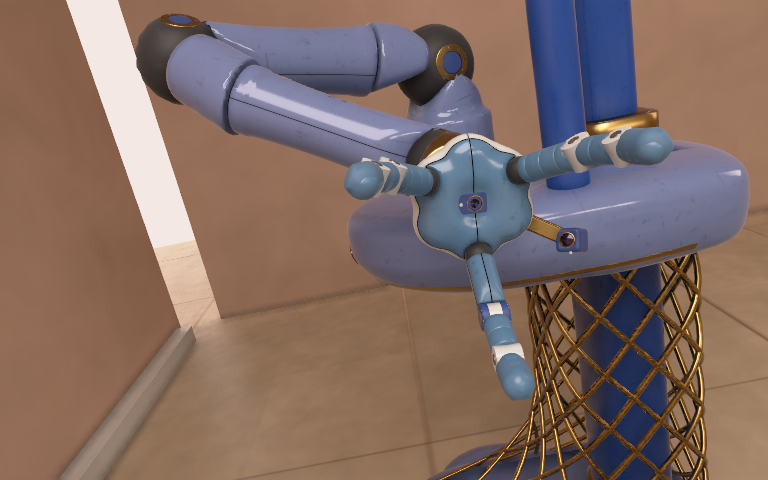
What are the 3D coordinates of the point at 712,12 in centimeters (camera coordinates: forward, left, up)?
(259.5, -162.9, 112.8)

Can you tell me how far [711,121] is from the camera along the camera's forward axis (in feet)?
9.018

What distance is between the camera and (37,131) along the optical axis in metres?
1.951

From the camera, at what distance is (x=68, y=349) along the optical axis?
73.83 inches

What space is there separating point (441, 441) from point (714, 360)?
0.951 m

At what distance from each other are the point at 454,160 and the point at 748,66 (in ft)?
10.050

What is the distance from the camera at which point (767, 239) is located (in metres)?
2.525

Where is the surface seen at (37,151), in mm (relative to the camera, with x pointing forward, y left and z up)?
(1928, 1277, 326)

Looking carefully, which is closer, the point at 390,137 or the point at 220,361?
the point at 390,137

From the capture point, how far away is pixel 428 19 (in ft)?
8.422

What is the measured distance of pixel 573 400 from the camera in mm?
1055

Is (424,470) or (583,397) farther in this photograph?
(424,470)

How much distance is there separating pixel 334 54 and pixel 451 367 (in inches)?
62.58

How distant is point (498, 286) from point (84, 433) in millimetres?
2017

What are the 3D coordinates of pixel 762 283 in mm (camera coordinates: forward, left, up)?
(2143, -1550, -178)

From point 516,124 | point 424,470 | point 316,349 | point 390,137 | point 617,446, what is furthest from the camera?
point 516,124

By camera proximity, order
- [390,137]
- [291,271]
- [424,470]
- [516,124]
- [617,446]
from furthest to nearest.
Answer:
1. [291,271]
2. [516,124]
3. [424,470]
4. [617,446]
5. [390,137]

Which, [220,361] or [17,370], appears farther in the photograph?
[220,361]

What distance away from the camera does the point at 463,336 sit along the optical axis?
2.231 meters

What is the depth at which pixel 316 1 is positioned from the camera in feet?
8.299

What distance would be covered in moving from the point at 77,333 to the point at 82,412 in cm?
28.5

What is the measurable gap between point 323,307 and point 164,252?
2683 millimetres

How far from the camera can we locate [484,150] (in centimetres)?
35.1
